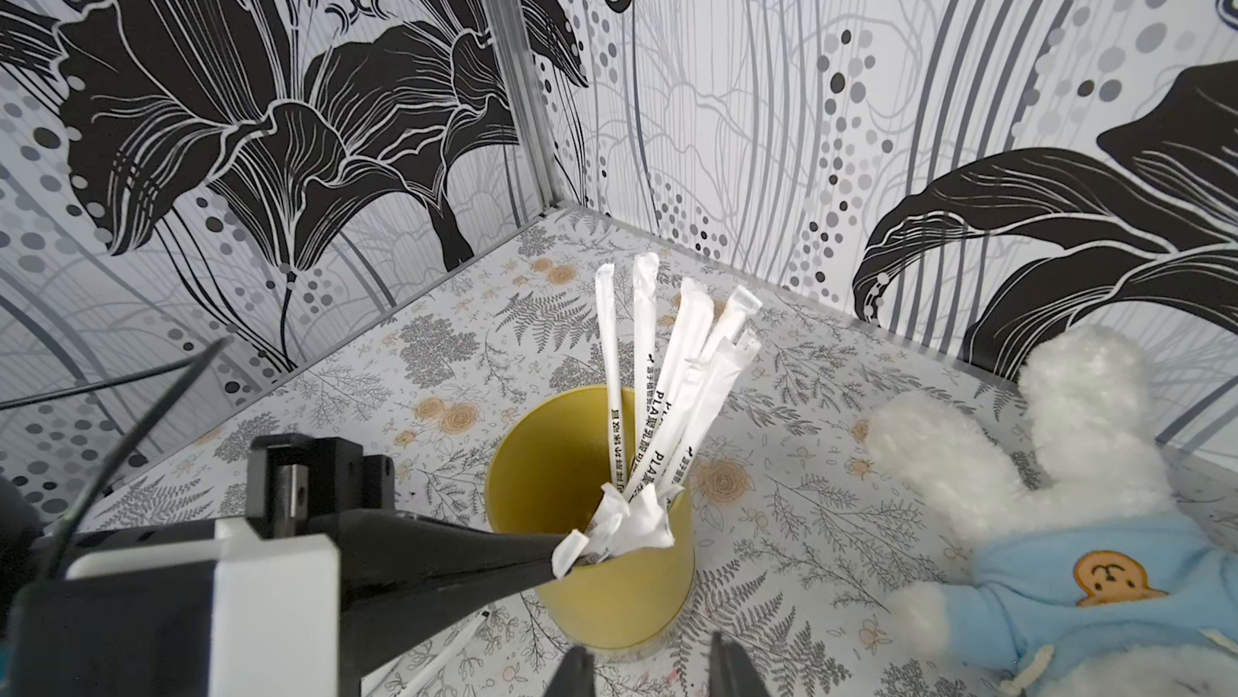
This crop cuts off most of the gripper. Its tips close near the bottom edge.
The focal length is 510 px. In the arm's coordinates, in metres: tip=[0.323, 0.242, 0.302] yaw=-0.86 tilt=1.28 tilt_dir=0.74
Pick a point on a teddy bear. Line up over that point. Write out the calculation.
Teddy bear: at (1144, 631)
Spot straight below the gripper: below the image
Gap right in the image: about 0.228 m
Gap up in the image: about 0.075 m
Image right, in the arm's axes = (cos(yaw), sin(yaw)) = (cos(-0.86), sin(-0.86)) = (0.652, -0.758)
Image up, in the arm's axes = (-sin(yaw), cos(yaw)) = (0.758, 0.652)
Move = gap right * image right + gap up * image up = 0.228 * (0.652, -0.758) + 0.075 * (0.758, 0.652) = (0.206, -0.124) m
Target = tip + move = (0.323, 0.242) + (0.206, -0.124) = (0.529, 0.118) m
Distance to move = sqrt(0.206^2 + (-0.124)^2) = 0.240 m
Lined up before the move (within 0.02 m)? 0.240 >= 0.02, so no
